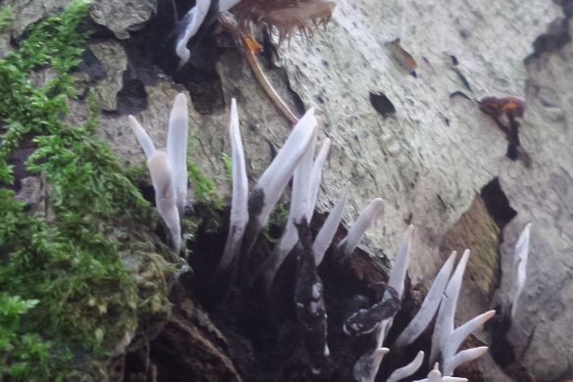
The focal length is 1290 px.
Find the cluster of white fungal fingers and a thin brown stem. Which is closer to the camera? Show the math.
Cluster of white fungal fingers: at (302, 212), depth ≈ 20.2 cm
Thin brown stem: at (256, 67), depth ≈ 23.0 cm
Compare the depths: 20.2 < 23.0
Closer to the camera: cluster of white fungal fingers
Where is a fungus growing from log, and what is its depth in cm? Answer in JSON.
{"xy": [168, 167], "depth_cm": 18.7}
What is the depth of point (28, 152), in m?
0.20
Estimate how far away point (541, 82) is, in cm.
29.4
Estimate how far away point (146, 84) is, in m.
0.22
